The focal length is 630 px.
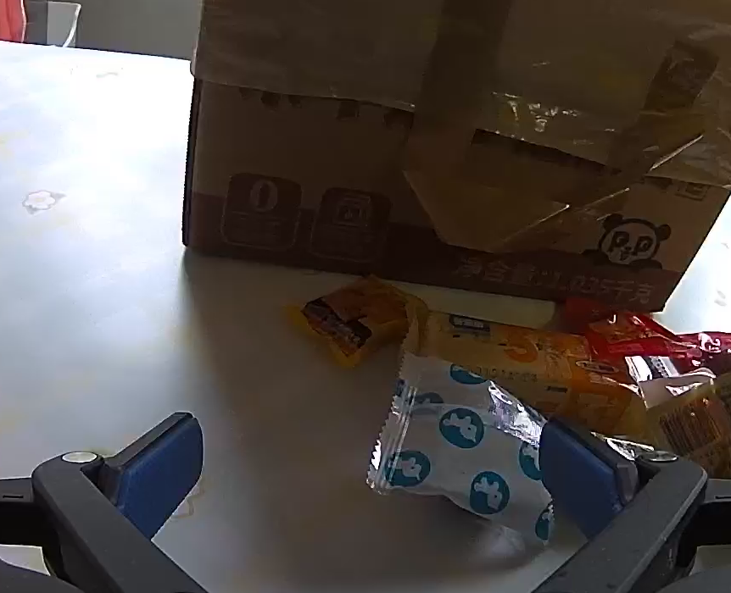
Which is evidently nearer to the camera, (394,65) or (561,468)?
(561,468)

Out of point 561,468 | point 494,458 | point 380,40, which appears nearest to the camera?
point 561,468

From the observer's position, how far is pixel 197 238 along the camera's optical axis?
311mm

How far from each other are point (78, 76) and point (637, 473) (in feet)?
1.647

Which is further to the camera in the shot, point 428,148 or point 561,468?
point 428,148

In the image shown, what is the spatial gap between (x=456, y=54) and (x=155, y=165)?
0.690 ft

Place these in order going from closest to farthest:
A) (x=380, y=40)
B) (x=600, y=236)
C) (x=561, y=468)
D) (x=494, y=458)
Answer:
(x=561, y=468)
(x=494, y=458)
(x=380, y=40)
(x=600, y=236)

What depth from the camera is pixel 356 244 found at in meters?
0.320

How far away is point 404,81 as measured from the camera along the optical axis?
0.263 m

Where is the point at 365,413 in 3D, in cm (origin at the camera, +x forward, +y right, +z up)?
(26.6, 0.0, -5.0)

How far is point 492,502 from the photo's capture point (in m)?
0.212

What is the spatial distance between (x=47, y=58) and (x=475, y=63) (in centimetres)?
40.9

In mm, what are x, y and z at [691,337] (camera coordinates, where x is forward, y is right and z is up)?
(351, 198, -26)

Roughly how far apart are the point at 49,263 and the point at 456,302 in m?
0.213

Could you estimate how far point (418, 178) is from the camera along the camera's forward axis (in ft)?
0.896

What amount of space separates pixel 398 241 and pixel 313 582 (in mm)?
177

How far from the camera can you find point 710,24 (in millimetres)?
243

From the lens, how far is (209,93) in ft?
0.861

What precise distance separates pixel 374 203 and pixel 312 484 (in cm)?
13.9

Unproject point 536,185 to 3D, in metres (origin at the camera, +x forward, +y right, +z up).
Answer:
(0.283, 0.079, 0.051)

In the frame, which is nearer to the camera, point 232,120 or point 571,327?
point 232,120

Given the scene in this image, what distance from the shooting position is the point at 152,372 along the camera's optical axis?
256 millimetres

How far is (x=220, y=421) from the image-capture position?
0.807 ft
